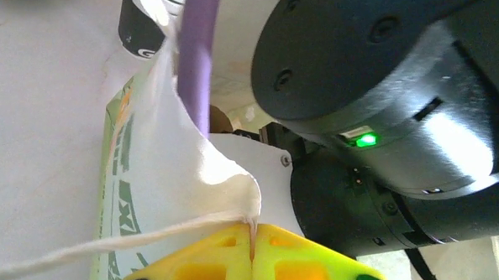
* **the bag located at [188, 170] along-axis offset from the fingertips (cm):** 0.7
* **horizontal and vertical fingertip correction for the bag located at [188, 170] (cm):** 1.8 to the left; 2.0 up
